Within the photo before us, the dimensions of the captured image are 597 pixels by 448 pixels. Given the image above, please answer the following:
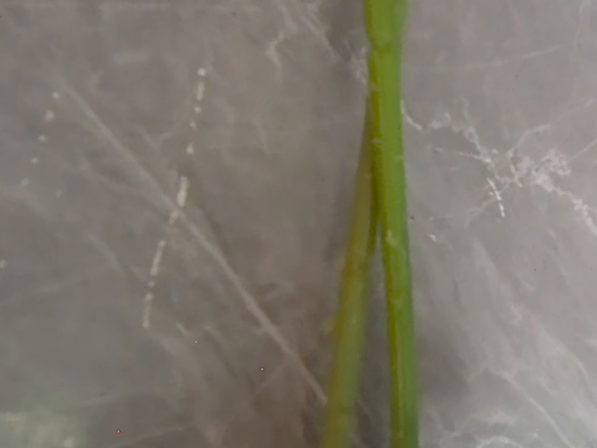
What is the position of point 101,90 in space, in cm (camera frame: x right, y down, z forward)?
(-2.8, -2.0, 11.0)

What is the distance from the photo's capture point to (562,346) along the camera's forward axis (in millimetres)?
116

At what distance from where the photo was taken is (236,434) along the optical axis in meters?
0.113

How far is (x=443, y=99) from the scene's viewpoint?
11.3 centimetres

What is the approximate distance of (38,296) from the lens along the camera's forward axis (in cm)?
11.1

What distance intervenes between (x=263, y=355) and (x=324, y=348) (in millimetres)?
10

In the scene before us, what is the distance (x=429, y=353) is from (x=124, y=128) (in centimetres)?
6.3

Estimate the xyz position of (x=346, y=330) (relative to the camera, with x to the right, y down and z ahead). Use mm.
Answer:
(9, 18, 113)

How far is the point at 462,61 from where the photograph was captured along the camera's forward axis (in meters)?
0.113

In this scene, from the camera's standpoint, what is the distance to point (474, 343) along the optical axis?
0.377 feet

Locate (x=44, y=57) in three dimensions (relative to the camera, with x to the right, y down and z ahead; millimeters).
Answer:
(-36, -24, 110)

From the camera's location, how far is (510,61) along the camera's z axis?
0.114 meters

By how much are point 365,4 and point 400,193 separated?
0.032m

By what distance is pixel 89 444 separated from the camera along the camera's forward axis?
0.112 meters

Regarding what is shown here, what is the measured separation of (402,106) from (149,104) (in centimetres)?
4.1

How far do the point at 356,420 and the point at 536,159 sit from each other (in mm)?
58

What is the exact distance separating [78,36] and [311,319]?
5.5 cm

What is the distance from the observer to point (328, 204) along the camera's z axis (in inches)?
4.43
